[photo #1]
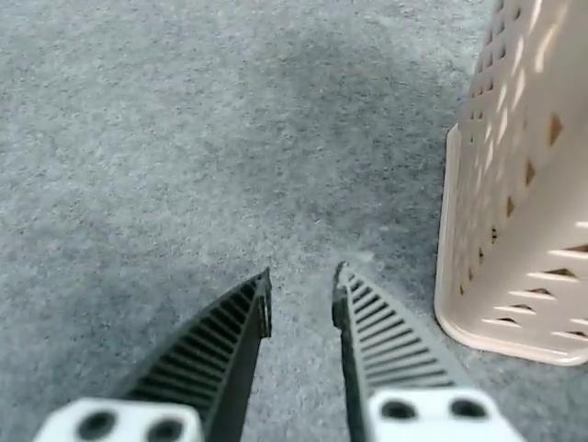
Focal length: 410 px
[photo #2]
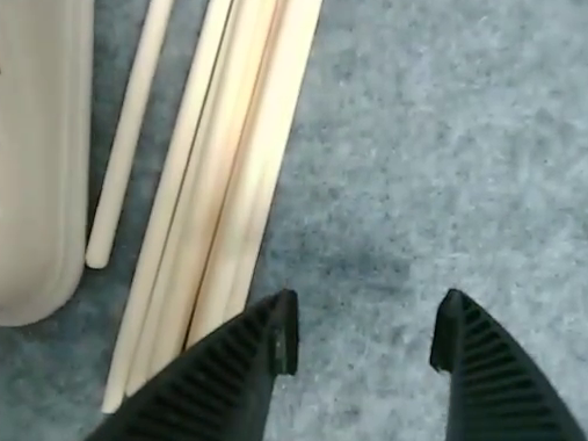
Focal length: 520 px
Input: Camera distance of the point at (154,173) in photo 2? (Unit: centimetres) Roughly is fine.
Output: About 15 cm
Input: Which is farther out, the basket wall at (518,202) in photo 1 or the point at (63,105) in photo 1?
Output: The point at (63,105) in photo 1
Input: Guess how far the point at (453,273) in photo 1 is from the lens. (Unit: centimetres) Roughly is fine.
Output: About 19 cm
